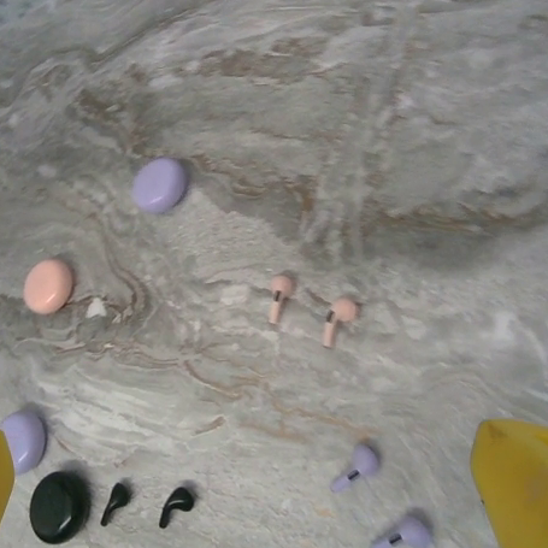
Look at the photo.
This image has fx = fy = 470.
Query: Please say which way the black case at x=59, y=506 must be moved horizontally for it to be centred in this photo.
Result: Right
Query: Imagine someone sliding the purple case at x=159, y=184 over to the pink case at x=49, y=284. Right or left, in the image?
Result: Left
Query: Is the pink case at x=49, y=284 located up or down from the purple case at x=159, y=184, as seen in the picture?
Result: Down
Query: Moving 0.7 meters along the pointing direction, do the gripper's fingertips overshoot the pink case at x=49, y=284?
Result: Yes
